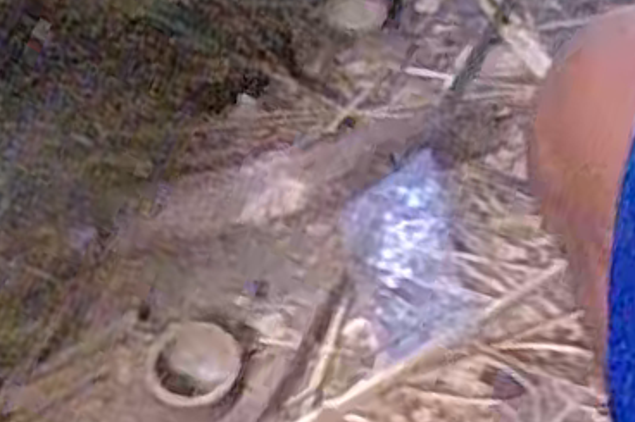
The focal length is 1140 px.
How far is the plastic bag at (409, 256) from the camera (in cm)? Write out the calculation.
Endpoints: (390, 172), (431, 338)
True size ≈ 12.2 cm
Size in the image = √((431 − 390)² + (338 − 172)²) = 171 px
Distance from the camera = focal length × true size ÷ size in the image = 1140 × 12.2 ÷ 171 = 81.3 cm
